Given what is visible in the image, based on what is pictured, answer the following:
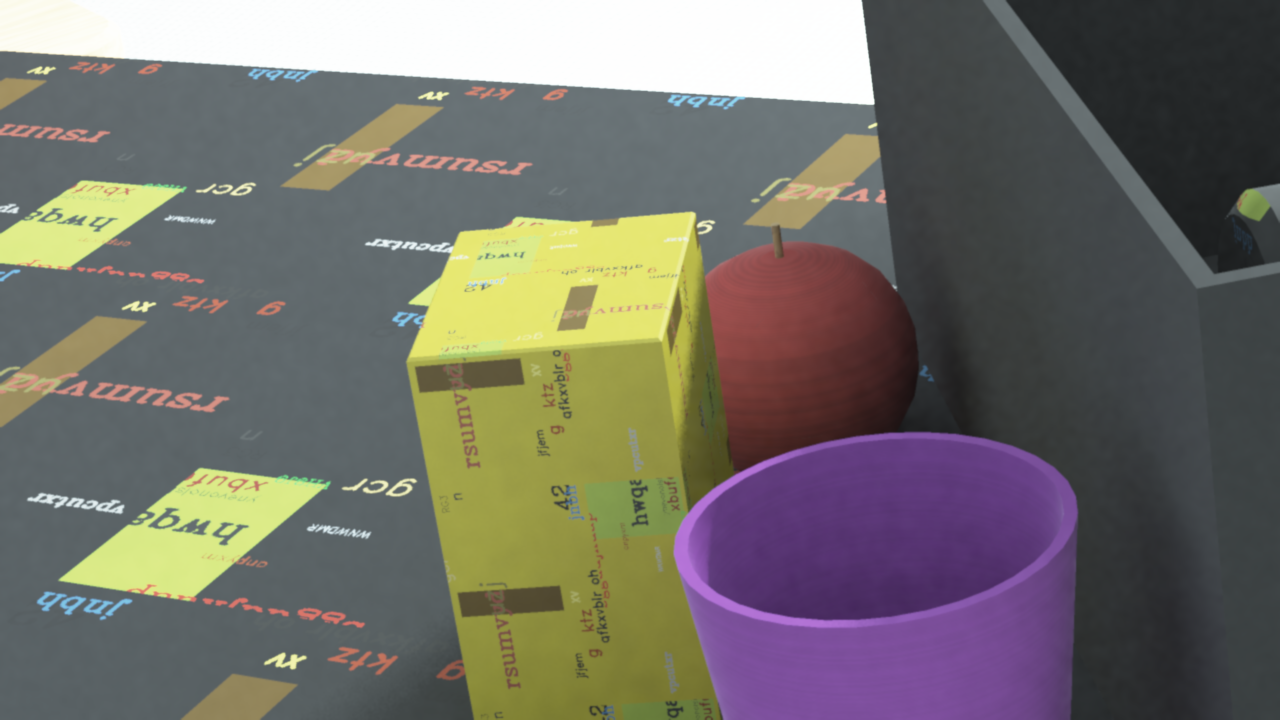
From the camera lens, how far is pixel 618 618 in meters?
0.87

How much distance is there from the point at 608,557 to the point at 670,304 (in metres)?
0.06

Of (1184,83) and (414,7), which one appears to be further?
(414,7)

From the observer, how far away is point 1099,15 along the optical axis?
3.562 ft

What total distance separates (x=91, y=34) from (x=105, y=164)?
3.478ft

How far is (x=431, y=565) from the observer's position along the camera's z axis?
1015 mm

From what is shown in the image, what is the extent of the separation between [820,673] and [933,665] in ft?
0.08

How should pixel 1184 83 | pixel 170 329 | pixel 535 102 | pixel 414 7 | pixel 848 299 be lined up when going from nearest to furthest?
pixel 848 299 → pixel 1184 83 → pixel 170 329 → pixel 535 102 → pixel 414 7

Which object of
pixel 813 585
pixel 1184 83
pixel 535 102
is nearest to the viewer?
pixel 813 585

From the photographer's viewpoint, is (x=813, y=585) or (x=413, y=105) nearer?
(x=813, y=585)

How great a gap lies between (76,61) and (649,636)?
2.201 ft

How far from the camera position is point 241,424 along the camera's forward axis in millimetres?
1121

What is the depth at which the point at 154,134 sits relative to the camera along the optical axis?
1.38 meters

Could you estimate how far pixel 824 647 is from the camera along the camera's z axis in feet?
2.40

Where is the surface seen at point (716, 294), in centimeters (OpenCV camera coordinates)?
(2.2, -1.9, 100.7)

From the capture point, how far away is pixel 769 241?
1193 mm

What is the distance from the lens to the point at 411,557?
102.2 cm

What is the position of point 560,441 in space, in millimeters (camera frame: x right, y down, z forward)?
(-19, 20, 852)

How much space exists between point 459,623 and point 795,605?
106 mm

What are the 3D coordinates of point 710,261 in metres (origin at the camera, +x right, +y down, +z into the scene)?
(0.024, -0.033, 1.185)

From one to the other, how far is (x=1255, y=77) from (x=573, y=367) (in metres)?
0.34

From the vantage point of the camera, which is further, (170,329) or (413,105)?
(413,105)

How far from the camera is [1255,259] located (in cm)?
95.7
